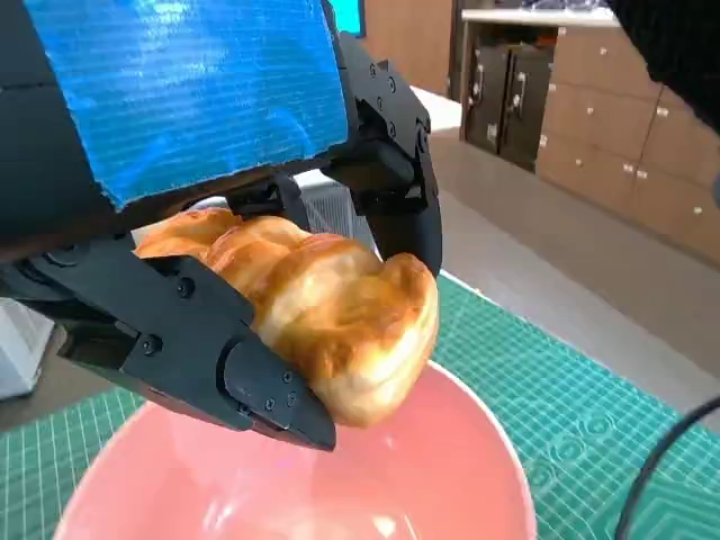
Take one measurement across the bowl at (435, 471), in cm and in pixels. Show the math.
Physical size ≈ 18.7 cm
Edge pixels: (101, 451), (513, 451)
Size in the image = 513 - 101 = 412 px
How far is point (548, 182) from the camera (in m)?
2.548
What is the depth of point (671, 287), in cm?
163.0
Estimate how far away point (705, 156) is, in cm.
174.3
